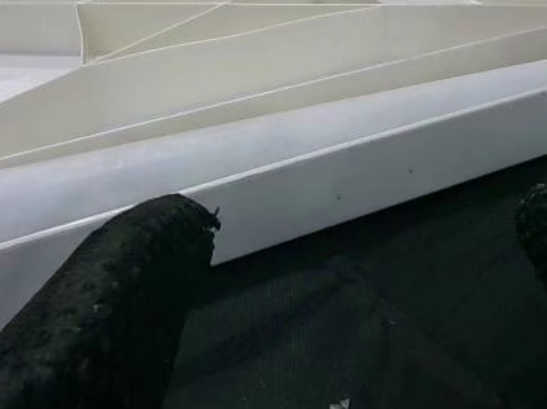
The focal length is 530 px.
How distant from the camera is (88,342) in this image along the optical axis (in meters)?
0.06

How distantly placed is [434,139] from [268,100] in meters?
0.07

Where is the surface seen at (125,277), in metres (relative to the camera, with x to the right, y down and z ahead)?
(-0.019, 0.009, 0.071)

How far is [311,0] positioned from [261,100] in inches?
7.09

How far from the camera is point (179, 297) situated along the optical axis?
3.41 inches

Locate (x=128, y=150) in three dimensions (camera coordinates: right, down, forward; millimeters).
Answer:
(-47, -18, 182)

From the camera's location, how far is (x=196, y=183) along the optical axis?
177 millimetres

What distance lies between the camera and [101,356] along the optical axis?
65 millimetres

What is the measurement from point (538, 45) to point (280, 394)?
8.05 inches

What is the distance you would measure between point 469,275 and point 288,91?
103 millimetres

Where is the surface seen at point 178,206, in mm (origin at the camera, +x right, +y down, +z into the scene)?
(-15, 0, 91)

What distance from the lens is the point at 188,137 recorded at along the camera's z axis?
188mm

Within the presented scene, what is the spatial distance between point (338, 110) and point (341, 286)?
64mm

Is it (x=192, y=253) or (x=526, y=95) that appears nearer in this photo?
(x=192, y=253)

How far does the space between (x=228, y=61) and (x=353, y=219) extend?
0.11 meters

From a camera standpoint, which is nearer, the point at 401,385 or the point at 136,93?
the point at 401,385

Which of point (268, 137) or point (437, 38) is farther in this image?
point (437, 38)

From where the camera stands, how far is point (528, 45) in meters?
0.24

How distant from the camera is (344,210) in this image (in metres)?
0.20

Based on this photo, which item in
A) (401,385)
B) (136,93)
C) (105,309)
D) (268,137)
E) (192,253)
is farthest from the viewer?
(136,93)

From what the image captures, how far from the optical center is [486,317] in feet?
0.55

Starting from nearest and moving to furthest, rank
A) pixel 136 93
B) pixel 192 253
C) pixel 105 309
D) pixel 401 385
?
pixel 105 309 < pixel 192 253 < pixel 401 385 < pixel 136 93

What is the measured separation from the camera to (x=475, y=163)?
0.20 meters
